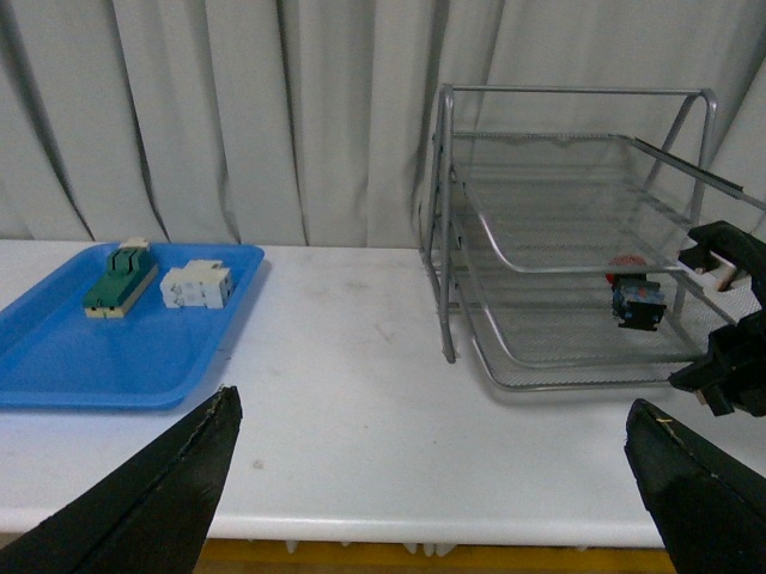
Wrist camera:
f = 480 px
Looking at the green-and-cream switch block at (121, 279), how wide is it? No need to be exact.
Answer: about 5 cm
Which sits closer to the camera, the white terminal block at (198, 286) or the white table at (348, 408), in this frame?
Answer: the white table
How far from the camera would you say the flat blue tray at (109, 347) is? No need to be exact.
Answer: about 53 cm
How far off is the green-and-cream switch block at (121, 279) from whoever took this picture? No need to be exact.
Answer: about 58 cm
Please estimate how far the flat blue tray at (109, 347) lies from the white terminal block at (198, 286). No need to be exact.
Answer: about 12 cm
